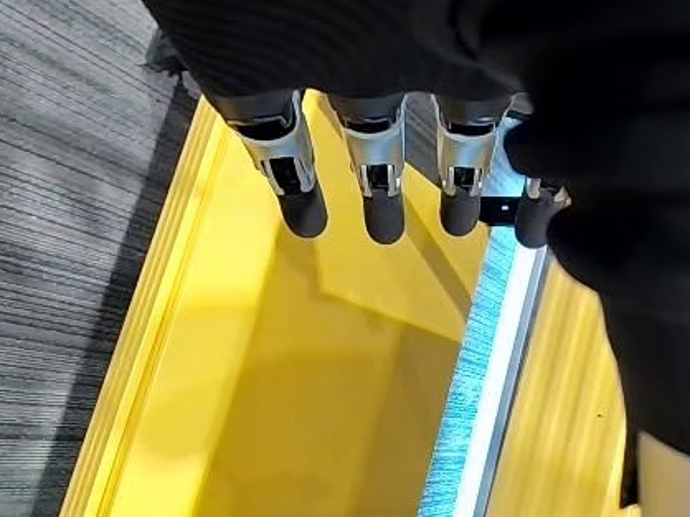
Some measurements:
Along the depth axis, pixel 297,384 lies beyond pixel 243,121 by 36 cm.
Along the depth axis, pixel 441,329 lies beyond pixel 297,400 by 18 cm.
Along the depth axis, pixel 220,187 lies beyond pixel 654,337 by 40 cm.
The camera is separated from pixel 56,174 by 55 cm.
